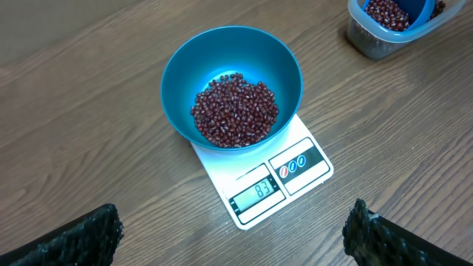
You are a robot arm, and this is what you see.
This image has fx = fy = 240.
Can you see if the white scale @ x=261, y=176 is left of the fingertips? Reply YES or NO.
NO.
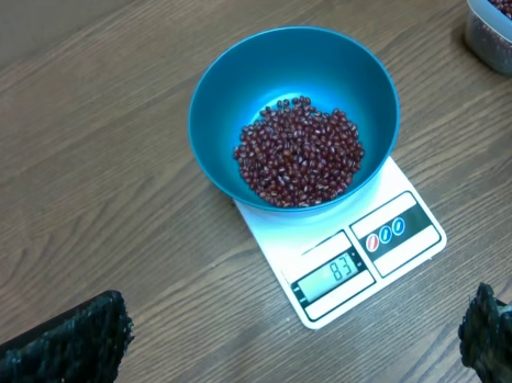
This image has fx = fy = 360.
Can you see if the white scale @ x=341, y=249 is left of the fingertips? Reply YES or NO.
NO.
